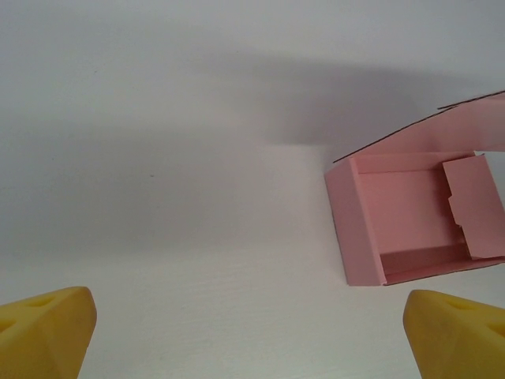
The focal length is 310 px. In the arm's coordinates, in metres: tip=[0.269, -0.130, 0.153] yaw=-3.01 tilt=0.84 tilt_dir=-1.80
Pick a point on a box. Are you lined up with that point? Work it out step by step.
Box: pixel (402, 217)
Spot straight below the gripper: (182, 296)
Offset right in the picture ≈ 0.204 m
Offset up in the picture ≈ 0.072 m
Picture right, in the arm's axes = (cos(yaw), sin(yaw)) = (cos(-3.01), sin(-3.01)) = (-0.991, -0.131)
Picture up, in the arm's axes = (-sin(yaw), cos(yaw)) = (0.131, -0.991)
Move = offset right · picture right + offset up · picture up = 0.204 · (-0.991, -0.131) + 0.072 · (0.131, -0.991) = (-0.193, -0.098) m
Target = tip + move = (0.269, -0.130) + (-0.193, -0.098) = (0.076, -0.228) m
Length of the move = √((-0.193)² + (-0.098)²) = 0.216 m
Lined up (within 0.02 m)? 0.216 ≥ 0.02, so no
